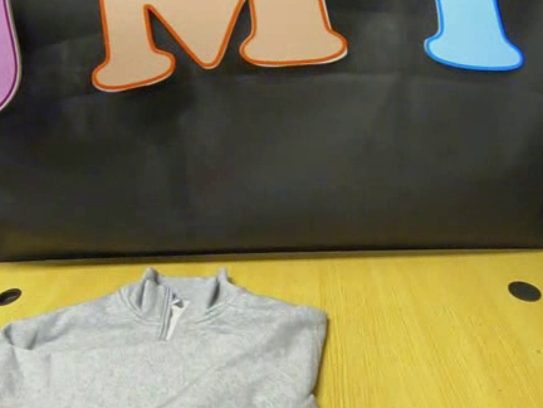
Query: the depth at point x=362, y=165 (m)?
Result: 0.617 m
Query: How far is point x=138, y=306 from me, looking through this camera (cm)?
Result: 52.4 cm
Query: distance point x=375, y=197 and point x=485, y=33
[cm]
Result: 38.0 cm
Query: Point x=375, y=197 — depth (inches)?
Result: 25.0 in
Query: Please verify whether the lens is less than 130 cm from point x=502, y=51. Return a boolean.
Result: true
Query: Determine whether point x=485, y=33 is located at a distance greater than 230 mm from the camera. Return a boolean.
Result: true
